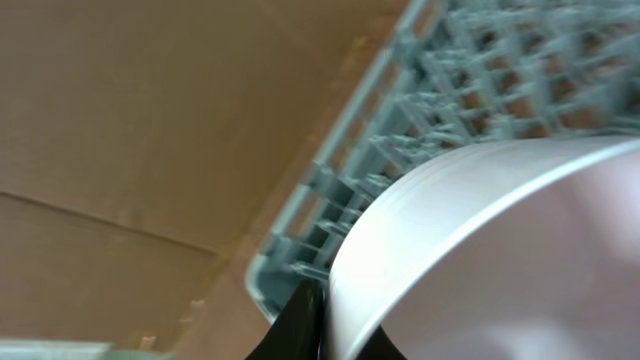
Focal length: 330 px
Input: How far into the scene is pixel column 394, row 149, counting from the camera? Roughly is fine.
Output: 421 mm
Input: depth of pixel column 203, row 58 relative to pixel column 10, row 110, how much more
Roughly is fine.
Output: 93 mm
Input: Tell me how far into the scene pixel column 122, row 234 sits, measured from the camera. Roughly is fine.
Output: 471 mm
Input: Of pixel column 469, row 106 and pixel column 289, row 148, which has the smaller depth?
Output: Pixel column 469, row 106
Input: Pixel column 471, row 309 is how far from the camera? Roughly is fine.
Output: 111 mm
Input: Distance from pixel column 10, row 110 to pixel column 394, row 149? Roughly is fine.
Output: 442 mm
